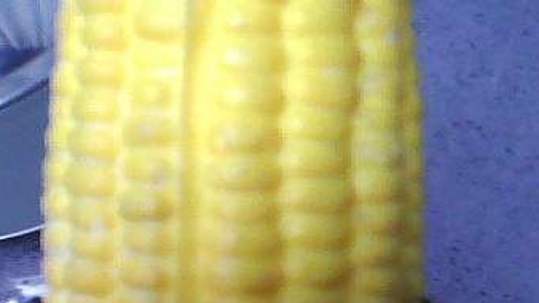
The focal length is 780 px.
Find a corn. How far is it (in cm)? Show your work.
Location: (233, 169)
Endpoints: (48, 153), (418, 153)
Size in the image = 418 - 48 = 370 px
Actual size ~ 4.2 cm
Distance = focal length * actual size / size in the image = 780 * 4.2 / 370 = 8.9 cm
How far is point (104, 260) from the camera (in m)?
0.08
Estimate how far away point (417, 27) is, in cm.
41.2
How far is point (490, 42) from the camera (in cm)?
40.7
